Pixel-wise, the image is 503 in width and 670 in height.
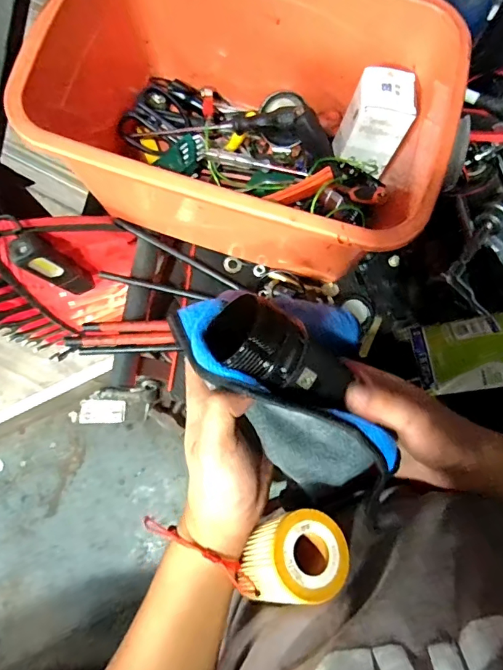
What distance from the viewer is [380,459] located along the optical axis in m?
0.320

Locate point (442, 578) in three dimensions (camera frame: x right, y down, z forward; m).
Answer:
(0.112, 0.141, 0.268)

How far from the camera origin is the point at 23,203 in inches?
19.40

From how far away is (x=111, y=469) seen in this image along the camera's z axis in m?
1.338

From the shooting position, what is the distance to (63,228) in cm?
52.0

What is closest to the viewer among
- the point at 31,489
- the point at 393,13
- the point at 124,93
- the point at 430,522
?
the point at 430,522

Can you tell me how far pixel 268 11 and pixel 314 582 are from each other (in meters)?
0.519

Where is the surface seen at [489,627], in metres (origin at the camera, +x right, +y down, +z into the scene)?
(0.118, 0.145, 0.230)

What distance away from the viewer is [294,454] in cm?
32.5

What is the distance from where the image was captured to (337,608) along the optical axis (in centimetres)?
28.0

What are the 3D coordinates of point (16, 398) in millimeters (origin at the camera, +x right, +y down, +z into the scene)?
(-590, 156, 1145)

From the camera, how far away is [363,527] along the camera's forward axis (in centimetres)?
32.5

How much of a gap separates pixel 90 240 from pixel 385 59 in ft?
1.325

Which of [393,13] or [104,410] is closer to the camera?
[393,13]

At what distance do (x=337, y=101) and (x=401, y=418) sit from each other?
1.321 feet

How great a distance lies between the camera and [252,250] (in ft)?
1.861

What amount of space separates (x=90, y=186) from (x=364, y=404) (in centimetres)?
41.3

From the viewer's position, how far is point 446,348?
18.44 inches

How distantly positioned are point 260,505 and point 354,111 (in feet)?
1.357

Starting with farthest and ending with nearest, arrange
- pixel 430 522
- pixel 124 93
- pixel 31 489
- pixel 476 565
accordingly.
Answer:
pixel 31 489 > pixel 124 93 > pixel 430 522 > pixel 476 565

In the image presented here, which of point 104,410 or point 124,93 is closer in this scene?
point 124,93

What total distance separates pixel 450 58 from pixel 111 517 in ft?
4.391

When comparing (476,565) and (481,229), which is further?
(481,229)
